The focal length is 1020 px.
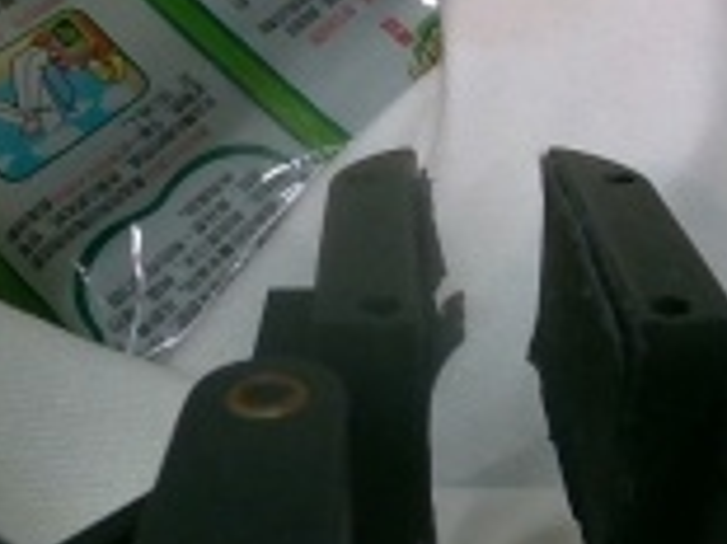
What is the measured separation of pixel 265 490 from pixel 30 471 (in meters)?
0.046

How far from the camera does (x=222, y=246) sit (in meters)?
0.154

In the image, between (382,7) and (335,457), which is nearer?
(335,457)

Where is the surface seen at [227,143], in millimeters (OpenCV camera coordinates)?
(-21, -20, 159)

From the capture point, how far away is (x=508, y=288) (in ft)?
0.473

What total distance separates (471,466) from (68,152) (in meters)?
0.076

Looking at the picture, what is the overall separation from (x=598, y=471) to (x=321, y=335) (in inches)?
0.95

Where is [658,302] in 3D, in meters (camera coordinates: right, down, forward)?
(0.022, 0.002, 0.077)

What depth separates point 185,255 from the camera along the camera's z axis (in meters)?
0.154

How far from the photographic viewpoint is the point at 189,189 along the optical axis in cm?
15.7

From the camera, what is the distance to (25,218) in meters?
0.151

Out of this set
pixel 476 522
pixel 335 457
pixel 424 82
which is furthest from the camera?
pixel 424 82

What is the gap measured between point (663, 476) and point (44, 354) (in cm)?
6.4

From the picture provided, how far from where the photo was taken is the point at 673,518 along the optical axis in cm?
7.7

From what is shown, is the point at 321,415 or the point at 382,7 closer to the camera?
the point at 321,415

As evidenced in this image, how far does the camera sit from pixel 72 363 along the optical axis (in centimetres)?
10.8

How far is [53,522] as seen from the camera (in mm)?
100

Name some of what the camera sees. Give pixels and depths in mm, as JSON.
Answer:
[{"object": "green-and-white printed packet", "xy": [119, 114], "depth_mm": 158}]
